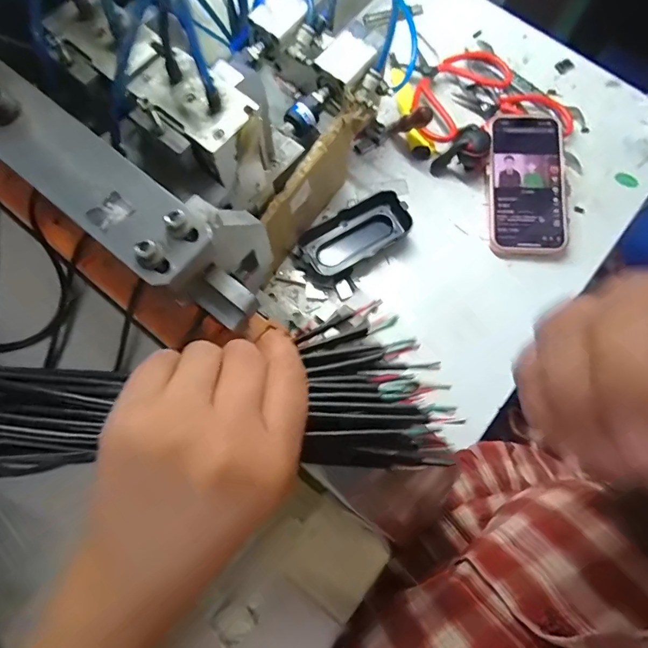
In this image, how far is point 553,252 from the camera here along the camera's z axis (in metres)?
0.423

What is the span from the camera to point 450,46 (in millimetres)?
510

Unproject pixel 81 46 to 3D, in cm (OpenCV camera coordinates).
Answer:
(-14.9, -17.0, 26.1)

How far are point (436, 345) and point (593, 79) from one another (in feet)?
1.203

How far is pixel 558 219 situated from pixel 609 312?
1.183 feet

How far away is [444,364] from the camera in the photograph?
407mm

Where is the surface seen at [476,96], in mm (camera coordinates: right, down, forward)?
(169, -254, 474)

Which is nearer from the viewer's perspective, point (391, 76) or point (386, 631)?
point (386, 631)

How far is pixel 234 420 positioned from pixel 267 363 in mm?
29

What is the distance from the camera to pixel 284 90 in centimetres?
48.0

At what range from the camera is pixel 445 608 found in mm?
223

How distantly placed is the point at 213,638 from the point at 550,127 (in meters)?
0.522

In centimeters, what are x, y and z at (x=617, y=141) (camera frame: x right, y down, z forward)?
(32.5, -20.2, 47.0)

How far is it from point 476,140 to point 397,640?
412mm

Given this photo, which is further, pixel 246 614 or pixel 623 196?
pixel 623 196

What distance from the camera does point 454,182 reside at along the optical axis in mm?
450

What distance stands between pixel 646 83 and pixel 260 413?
3.511 feet

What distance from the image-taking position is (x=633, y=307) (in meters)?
0.113

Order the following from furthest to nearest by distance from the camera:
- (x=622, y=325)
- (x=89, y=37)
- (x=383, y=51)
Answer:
(x=383, y=51) → (x=89, y=37) → (x=622, y=325)

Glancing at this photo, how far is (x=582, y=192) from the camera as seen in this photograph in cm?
44.9

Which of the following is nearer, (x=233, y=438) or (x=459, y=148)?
(x=233, y=438)

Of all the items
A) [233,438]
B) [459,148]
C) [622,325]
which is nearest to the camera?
[622,325]

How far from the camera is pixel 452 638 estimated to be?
0.674 ft
